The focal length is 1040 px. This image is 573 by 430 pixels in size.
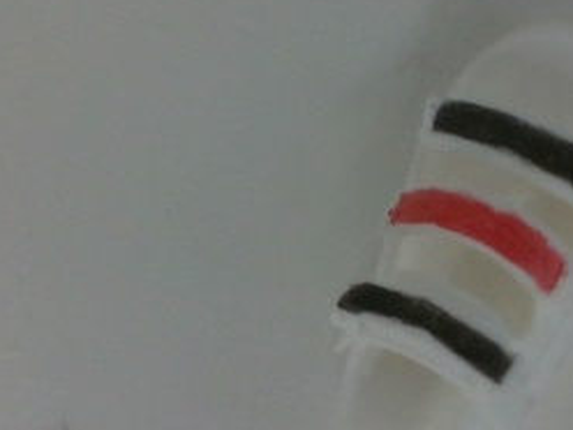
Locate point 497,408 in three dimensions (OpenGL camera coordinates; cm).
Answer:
(4.5, -4.1, -22.0)

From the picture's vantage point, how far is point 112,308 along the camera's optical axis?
0.31m

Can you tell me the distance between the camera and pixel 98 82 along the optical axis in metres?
0.31

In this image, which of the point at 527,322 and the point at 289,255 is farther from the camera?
the point at 289,255

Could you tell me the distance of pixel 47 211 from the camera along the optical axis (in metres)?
0.32

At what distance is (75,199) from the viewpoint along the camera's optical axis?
31.5 centimetres

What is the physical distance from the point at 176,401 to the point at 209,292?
0.111 feet

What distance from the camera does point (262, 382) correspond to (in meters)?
0.29

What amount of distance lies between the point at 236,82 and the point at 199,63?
1.3 cm

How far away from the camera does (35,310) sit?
0.33 metres

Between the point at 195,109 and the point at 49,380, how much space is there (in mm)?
97

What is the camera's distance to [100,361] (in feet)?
1.03

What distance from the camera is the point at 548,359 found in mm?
238

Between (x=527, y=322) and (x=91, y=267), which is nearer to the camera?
(x=527, y=322)

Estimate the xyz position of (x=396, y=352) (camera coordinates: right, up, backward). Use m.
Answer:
(0.026, -0.032, -0.242)

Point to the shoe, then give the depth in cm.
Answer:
(490,285), 22.2 cm

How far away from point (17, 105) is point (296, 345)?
116mm

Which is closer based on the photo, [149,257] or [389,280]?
[389,280]
